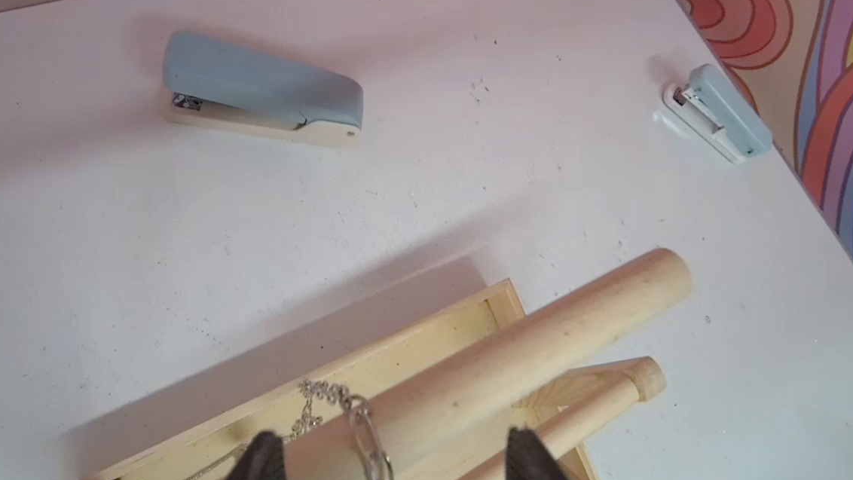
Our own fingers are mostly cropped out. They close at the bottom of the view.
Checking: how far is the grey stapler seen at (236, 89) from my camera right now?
Depth: 36.0 centimetres.
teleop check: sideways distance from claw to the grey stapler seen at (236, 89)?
For the grey stapler seen at (236, 89): 11.1 centimetres left.
